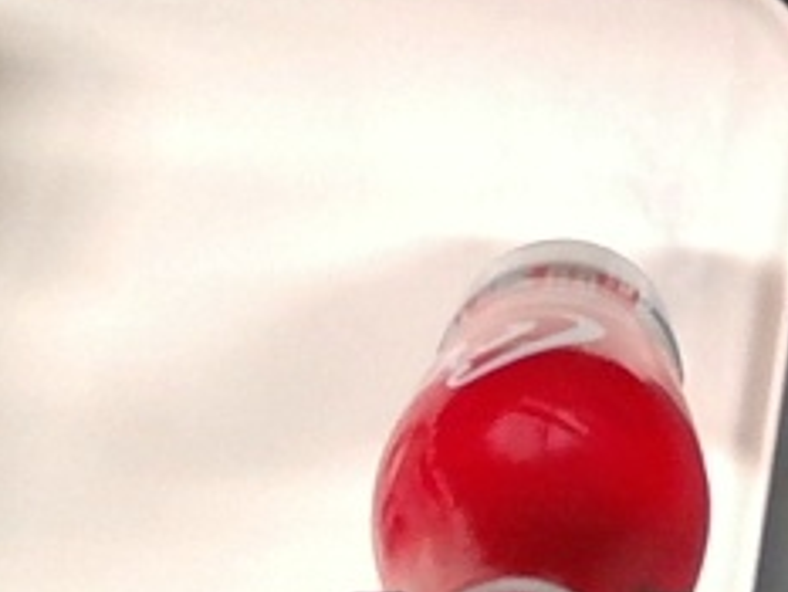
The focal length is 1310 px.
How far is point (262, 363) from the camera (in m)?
0.359
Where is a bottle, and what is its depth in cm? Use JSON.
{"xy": [546, 471], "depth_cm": 16.8}
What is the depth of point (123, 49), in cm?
35.2
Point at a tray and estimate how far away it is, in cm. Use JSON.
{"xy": [184, 167], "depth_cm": 35.4}
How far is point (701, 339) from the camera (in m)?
0.348
